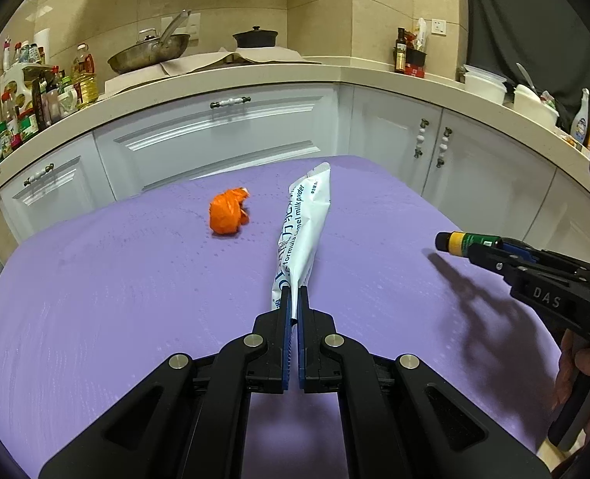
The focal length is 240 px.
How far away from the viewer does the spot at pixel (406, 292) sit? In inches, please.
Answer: 7.6 inches
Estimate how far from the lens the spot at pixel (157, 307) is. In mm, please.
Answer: 181 millimeters
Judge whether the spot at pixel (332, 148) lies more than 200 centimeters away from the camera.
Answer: no
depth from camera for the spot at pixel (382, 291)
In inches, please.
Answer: 7.7 inches
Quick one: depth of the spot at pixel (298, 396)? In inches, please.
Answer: 5.2 inches
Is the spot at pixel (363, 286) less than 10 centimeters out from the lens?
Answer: no
